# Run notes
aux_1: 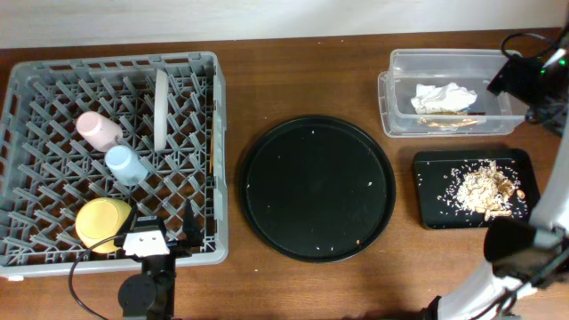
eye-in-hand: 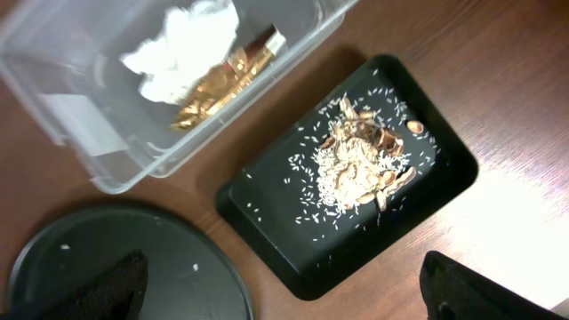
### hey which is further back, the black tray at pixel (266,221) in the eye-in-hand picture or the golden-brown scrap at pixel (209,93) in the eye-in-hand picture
the black tray

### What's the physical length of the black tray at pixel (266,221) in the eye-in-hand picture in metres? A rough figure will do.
0.28 metres

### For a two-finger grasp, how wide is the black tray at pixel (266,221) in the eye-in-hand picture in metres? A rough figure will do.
0.19 metres

